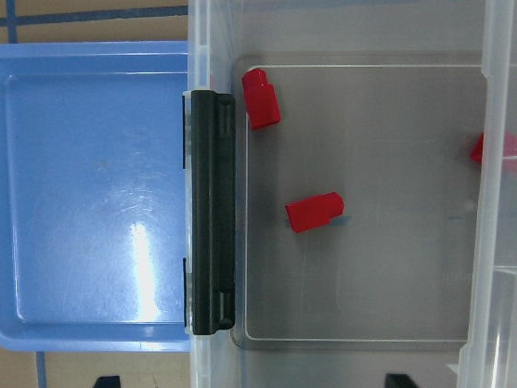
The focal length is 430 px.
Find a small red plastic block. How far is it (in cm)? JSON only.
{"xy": [311, 213], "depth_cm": 44.4}
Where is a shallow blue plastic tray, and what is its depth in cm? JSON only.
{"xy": [78, 134], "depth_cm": 48.1}
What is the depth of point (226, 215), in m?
0.318
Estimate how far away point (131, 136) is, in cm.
47.9
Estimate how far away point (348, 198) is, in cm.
47.6
